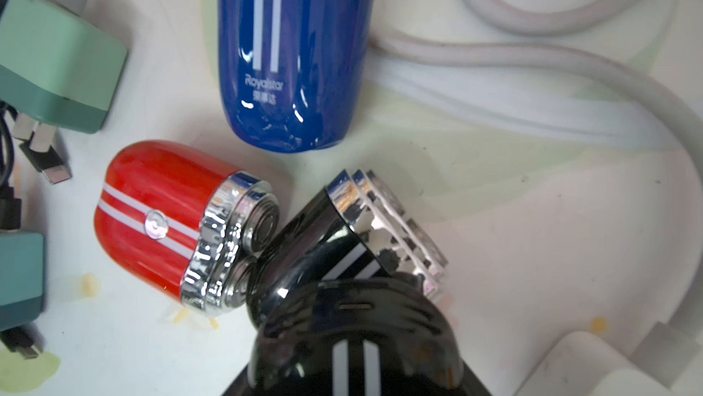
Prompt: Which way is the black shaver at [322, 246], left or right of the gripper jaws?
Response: The answer is left.

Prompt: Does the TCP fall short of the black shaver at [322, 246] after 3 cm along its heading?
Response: Nope.

